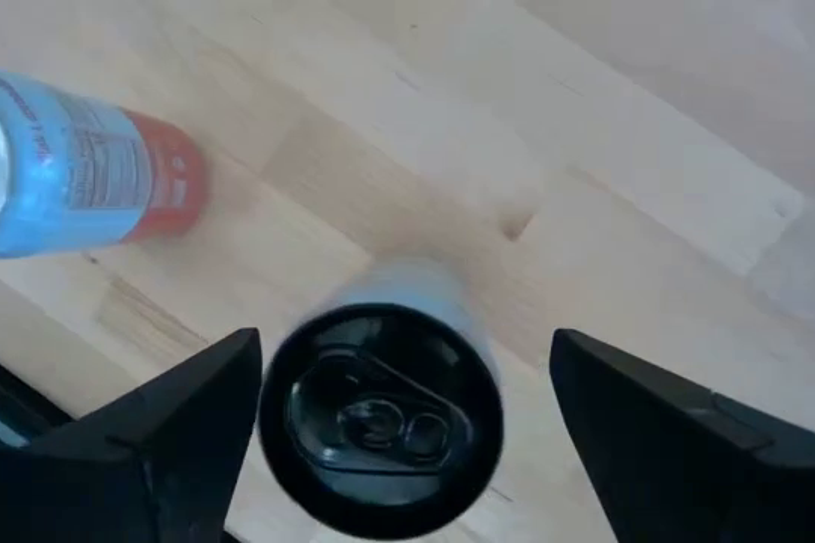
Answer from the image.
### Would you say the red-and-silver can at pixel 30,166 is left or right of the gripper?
left

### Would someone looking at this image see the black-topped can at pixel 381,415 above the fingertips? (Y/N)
N

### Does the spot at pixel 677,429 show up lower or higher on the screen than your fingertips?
lower

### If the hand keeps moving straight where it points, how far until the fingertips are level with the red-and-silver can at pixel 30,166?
around 61 mm

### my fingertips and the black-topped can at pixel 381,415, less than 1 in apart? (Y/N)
Y

